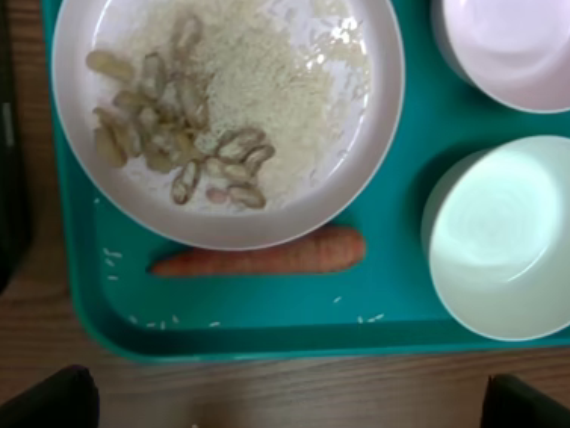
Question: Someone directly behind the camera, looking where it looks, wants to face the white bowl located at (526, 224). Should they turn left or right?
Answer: right

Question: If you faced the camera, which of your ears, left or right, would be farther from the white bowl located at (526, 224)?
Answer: right

